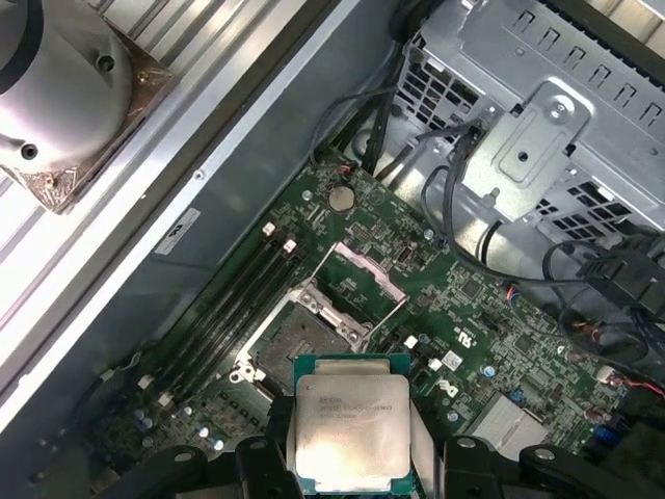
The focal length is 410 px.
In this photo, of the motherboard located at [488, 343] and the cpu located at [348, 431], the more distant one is the motherboard.
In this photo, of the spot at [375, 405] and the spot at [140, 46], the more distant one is the spot at [140, 46].
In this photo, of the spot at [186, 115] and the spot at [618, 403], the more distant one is the spot at [186, 115].
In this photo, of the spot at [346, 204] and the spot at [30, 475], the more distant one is the spot at [346, 204].
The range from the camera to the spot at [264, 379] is 317 millimetres.
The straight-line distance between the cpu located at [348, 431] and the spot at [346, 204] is 199 millimetres.
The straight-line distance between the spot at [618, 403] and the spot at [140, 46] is 497 millimetres.
